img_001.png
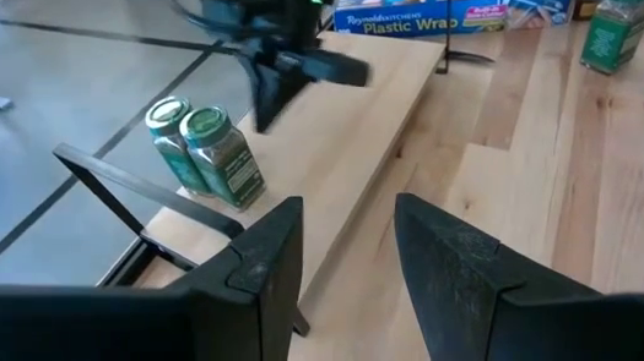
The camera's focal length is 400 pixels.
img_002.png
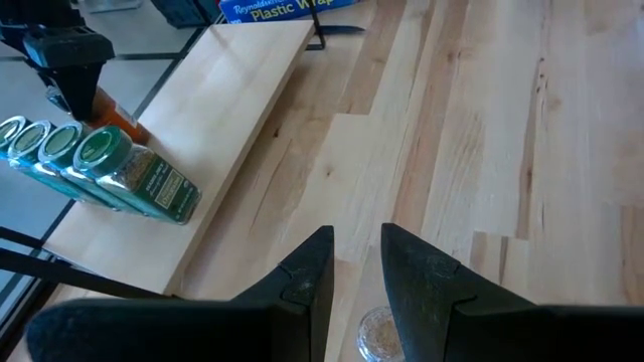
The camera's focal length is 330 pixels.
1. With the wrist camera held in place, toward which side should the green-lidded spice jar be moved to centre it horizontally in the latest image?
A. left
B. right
B
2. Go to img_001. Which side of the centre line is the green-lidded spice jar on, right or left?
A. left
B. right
B
